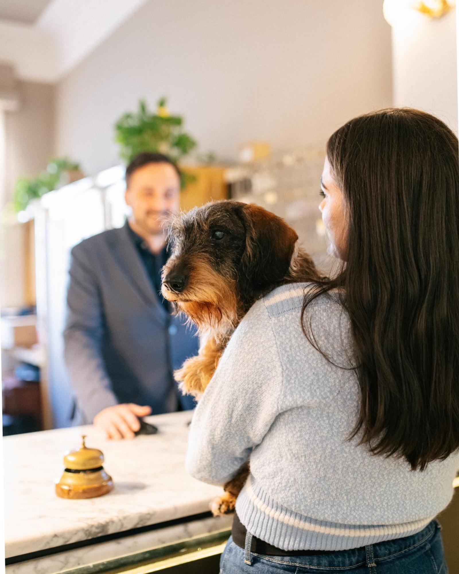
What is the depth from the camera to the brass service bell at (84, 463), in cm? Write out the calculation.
Edge pixels: (84, 435), (84, 498)
Real size across the line of sight ~ 11.9 cm
Apparent size = 498 - 435 = 63 px
Focal length ~ 550 px
Depth = focal length * real size / apparent size = 550 * 11.9 / 63 = 103.9 cm
